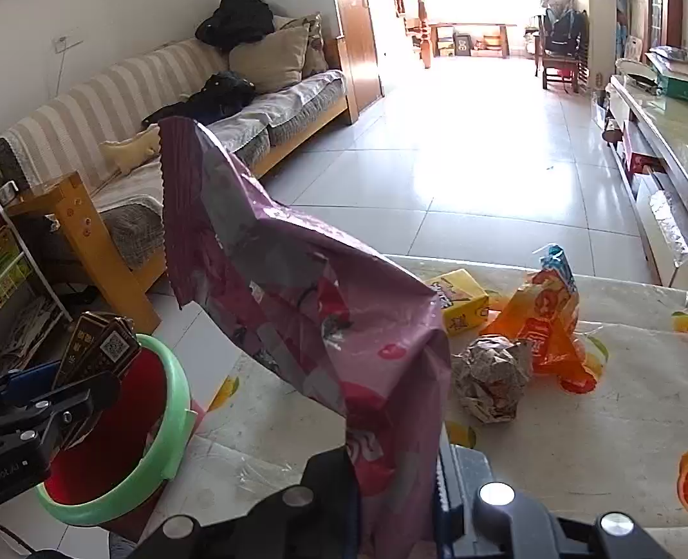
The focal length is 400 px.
- Distance of the spot at pixel (562, 261) from the lens in centimetres? Answer in JSON.
- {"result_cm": 35}
- For my depth test, please say which of the spot at pixel (329, 431) and the crumpled pink snack bag near (323, 329) is the farther object. Answer in JSON.
- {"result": "spot at pixel (329, 431)"}
- So how far away from us is the spot at pixel (628, 174) in this picture in centimetres? Answer in JSON.
- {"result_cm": 121}
- Okay, the spot at pixel (582, 221) versus the spot at pixel (506, 134): which one's closer to the camera? Answer in JSON.
- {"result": "spot at pixel (582, 221)"}
- depth from camera for the spot at pixel (401, 360)
Use centimetres. Answer in JSON.
- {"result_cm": 8}
- What's the z-distance of the spot at pixel (526, 273) from the camera in centimetres? Answer in JSON.
- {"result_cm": 44}
- How far are the crumpled pink snack bag near (323, 329) and the spot at pixel (401, 360) from each other in centimetres? Answer in JSON.
- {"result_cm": 2}
